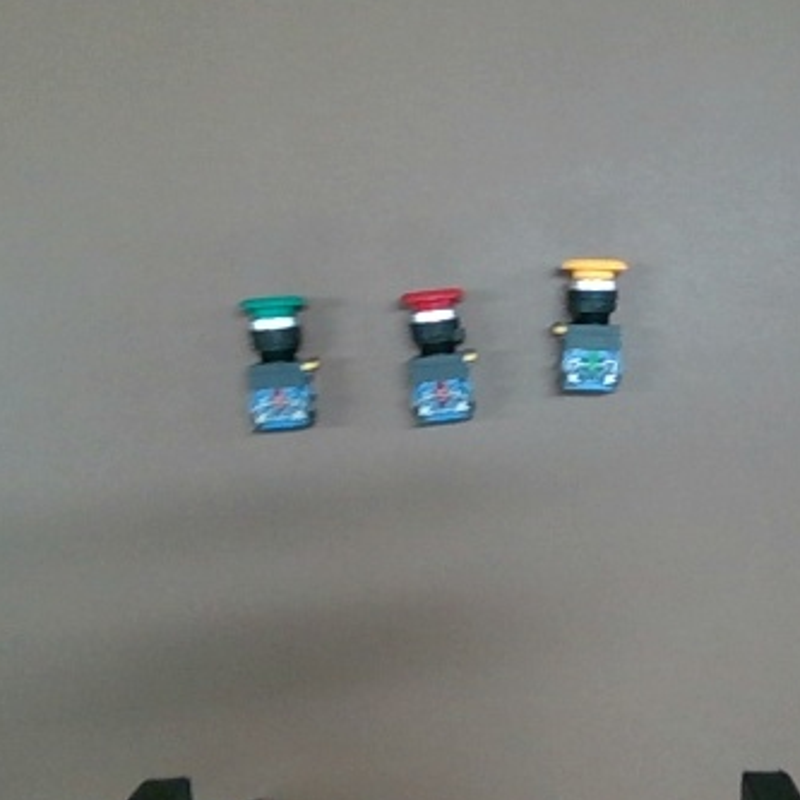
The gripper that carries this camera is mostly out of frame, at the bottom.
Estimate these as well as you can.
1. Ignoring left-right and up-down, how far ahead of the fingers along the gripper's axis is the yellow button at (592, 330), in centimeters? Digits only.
39.4
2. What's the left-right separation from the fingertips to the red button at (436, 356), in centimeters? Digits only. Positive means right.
-4.0
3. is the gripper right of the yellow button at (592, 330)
No.
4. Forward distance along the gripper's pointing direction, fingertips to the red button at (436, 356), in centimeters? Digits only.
39.4
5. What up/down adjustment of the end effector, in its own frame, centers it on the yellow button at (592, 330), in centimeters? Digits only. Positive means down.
-8.7
